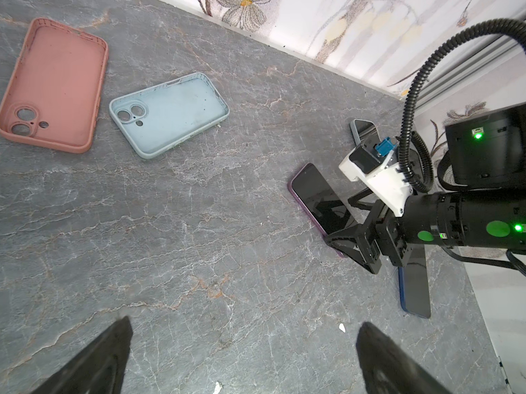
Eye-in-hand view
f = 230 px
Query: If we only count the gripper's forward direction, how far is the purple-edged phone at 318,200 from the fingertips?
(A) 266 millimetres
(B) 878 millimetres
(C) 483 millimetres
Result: (A) 266 millimetres
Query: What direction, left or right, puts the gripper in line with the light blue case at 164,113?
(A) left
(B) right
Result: (A) left
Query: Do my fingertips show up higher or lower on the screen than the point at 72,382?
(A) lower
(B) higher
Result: (B) higher
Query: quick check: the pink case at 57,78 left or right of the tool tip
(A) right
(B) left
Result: (B) left
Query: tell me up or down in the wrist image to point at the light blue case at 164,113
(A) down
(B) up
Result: (B) up
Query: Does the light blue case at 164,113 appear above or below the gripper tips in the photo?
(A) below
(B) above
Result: (B) above
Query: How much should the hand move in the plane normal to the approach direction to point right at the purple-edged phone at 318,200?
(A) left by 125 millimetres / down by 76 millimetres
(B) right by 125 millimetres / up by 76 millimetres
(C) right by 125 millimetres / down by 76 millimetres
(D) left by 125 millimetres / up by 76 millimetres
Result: (C) right by 125 millimetres / down by 76 millimetres
